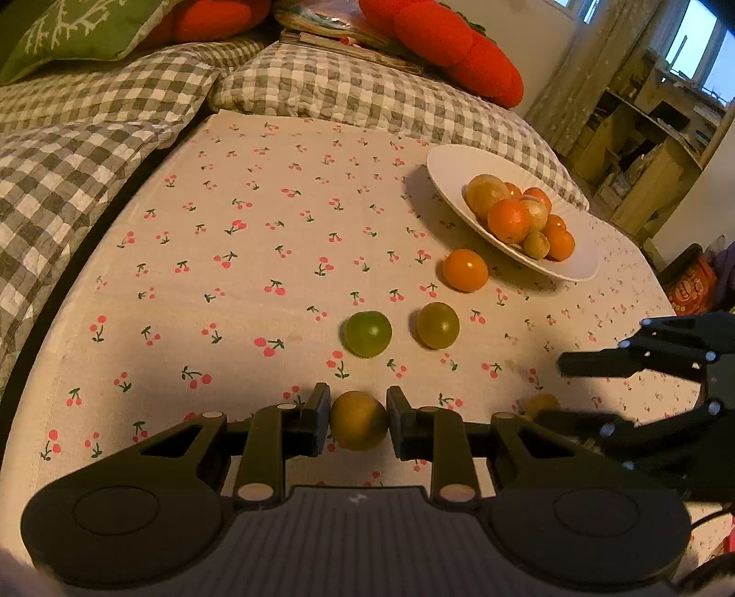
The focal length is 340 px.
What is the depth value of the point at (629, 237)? Approximately 1.514 m.
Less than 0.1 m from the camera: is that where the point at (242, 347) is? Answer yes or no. No.
